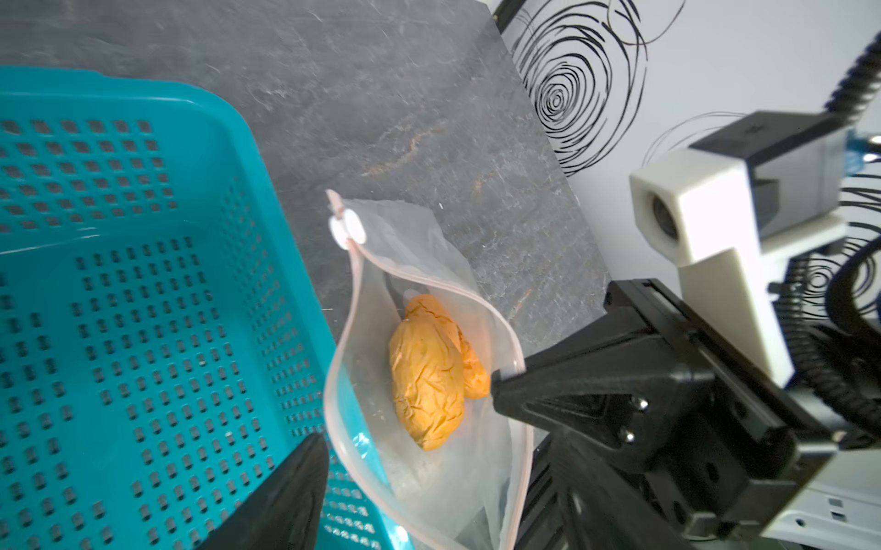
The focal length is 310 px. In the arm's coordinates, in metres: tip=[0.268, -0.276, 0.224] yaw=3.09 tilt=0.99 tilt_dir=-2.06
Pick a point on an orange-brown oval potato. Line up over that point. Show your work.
Orange-brown oval potato: at (423, 354)
Where the gripper would land: (300, 425)
Gap right in the picture ~ 0.055 m
Gap up in the picture ~ 0.047 m
Picture right, in the arm's axes = (cos(yaw), sin(yaw)) = (cos(3.09), sin(3.09)) = (-0.999, 0.052)
Picture up, in the arm's axes = (-sin(yaw), cos(yaw)) = (-0.052, -0.999)
Move = gap right * picture right + gap up * picture up = 0.055 * (-0.999, 0.052) + 0.047 * (-0.052, -0.999) = (-0.057, -0.044) m
Target = tip + move = (0.268, -0.276) + (-0.057, -0.044) = (0.211, -0.320) m
Length of the move = sqrt((-0.057)**2 + (-0.044)**2) = 0.072 m
Lined up before moving (within 0.02 m)? 0.072 >= 0.02, so no
